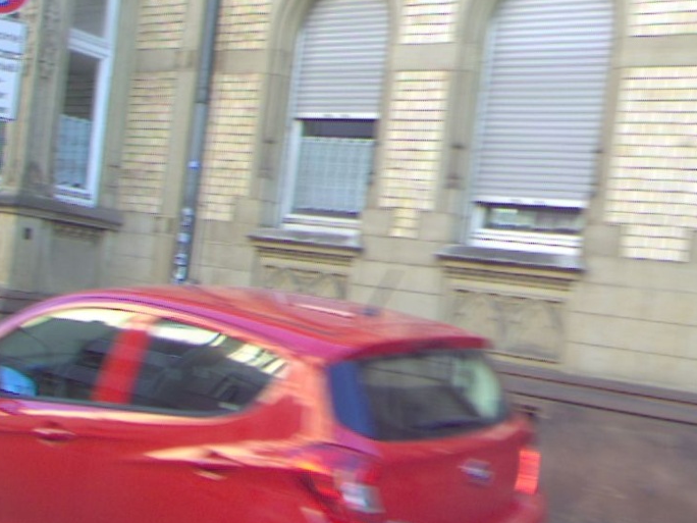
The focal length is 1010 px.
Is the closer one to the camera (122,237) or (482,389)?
(482,389)

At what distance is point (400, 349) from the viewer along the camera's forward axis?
394cm

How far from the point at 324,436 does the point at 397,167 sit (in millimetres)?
4564

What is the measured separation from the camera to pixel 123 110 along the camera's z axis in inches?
394

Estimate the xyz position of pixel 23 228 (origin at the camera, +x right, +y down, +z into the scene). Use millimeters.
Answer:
(-2698, -252, 9252)

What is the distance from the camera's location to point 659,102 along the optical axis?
6553 mm

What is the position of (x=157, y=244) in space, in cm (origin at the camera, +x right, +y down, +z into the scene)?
(-167, -14, 957)

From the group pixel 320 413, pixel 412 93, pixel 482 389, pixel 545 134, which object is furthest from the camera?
pixel 412 93

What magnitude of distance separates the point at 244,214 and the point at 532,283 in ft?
9.81

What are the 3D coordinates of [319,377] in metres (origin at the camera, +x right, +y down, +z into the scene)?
(-0.10, 0.41, 3.74)

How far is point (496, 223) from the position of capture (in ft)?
25.4

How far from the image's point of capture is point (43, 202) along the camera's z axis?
9.39 metres

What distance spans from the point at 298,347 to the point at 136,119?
21.4ft

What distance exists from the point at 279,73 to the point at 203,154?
100 centimetres

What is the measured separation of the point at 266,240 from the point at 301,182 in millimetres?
670

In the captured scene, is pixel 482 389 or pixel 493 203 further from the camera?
pixel 493 203

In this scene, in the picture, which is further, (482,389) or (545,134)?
(545,134)

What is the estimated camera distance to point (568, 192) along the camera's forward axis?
23.6 feet

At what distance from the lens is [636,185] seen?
6620mm

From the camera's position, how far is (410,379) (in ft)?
12.9

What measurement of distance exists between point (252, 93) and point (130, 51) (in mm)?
1522

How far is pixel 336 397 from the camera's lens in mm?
3747

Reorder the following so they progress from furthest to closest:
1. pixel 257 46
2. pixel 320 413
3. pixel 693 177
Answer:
pixel 257 46, pixel 693 177, pixel 320 413
